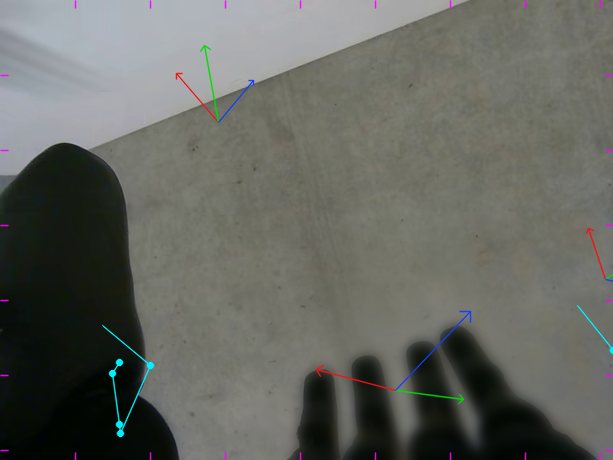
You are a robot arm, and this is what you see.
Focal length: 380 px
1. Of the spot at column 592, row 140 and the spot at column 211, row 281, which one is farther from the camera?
spot at column 211, row 281
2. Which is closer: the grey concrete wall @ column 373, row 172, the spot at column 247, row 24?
spot at column 247, row 24
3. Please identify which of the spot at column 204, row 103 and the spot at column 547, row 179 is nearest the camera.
spot at column 547, row 179
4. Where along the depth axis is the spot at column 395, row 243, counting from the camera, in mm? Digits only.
651
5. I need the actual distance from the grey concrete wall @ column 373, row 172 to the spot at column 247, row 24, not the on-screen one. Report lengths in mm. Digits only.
306
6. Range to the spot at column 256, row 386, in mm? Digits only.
728
